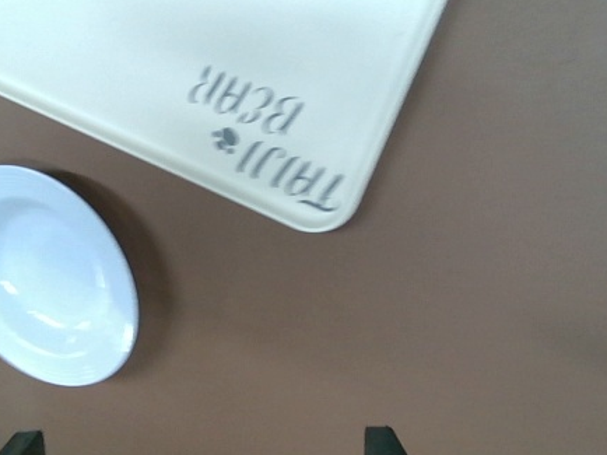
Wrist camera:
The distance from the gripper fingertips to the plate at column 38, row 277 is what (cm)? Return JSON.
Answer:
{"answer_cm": 40.7}
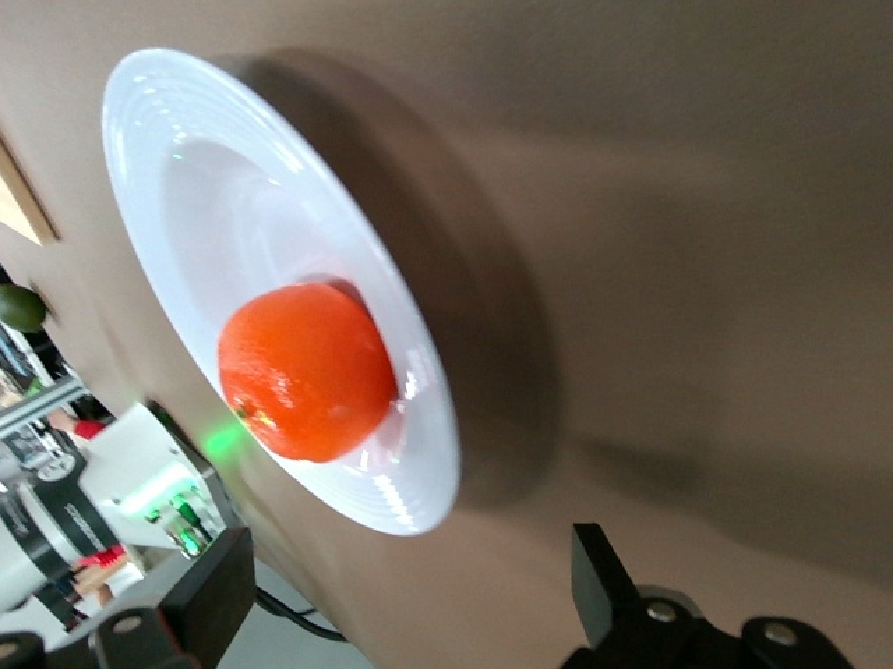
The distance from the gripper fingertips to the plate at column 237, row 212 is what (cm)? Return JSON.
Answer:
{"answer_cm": 16.4}
